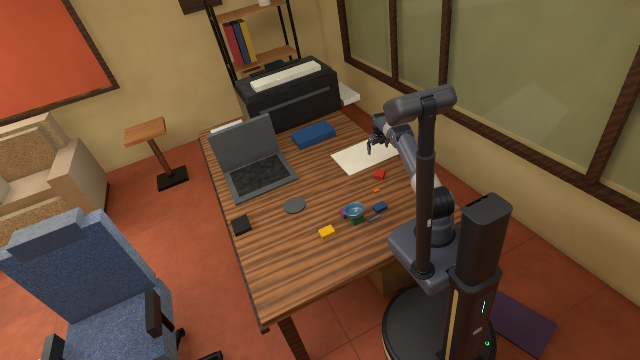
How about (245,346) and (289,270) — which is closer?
(289,270)

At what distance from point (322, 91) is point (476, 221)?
191.8 cm

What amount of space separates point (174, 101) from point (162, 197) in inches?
49.96

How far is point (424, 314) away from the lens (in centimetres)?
186.2

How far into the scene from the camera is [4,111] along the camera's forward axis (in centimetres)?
341.1

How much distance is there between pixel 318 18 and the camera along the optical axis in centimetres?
431.0

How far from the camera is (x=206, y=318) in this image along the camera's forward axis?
2.38 metres

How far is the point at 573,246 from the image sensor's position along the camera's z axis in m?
2.18

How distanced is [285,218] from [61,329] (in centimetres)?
206.0

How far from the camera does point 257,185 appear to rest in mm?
2181

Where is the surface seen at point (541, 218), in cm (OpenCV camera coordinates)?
(155.0, 26.9, 233.3)

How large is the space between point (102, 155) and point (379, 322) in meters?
3.82

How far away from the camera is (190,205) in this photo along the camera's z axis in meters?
3.40

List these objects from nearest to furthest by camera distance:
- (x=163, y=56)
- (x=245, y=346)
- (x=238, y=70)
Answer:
1. (x=245, y=346)
2. (x=238, y=70)
3. (x=163, y=56)

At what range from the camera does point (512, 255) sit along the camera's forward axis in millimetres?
2330

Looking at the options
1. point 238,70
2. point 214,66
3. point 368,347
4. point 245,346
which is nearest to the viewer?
point 368,347

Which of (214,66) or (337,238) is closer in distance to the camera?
(337,238)

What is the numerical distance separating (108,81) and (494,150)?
3.89 metres

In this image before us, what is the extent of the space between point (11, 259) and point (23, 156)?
240.5 centimetres

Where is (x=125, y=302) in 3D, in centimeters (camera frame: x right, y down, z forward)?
(-104.9, 66.0, 179.8)

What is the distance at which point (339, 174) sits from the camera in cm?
215.7

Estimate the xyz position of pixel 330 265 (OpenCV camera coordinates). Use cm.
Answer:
(5.1, 41.7, 162.6)

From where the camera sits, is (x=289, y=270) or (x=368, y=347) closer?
(x=289, y=270)
